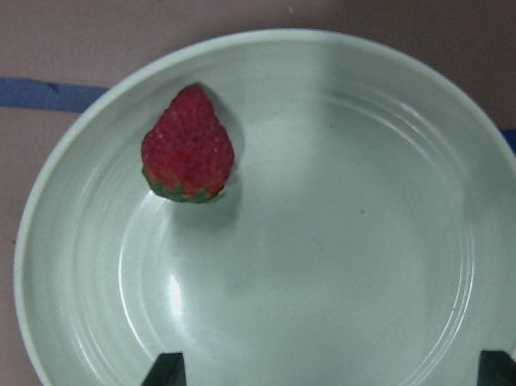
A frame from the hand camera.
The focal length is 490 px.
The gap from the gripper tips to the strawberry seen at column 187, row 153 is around 0.08 meters.
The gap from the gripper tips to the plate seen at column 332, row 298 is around 0.05 meters.
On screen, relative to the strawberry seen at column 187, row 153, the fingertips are lower.
